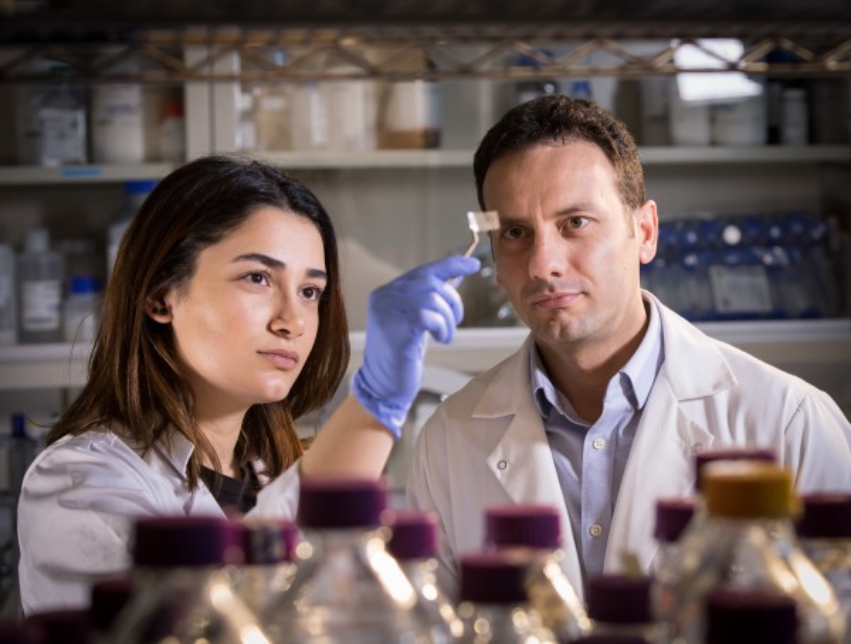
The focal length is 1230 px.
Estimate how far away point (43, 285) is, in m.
2.850
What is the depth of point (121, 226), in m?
2.871
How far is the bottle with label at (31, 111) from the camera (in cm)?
289.3
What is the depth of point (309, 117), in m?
2.887
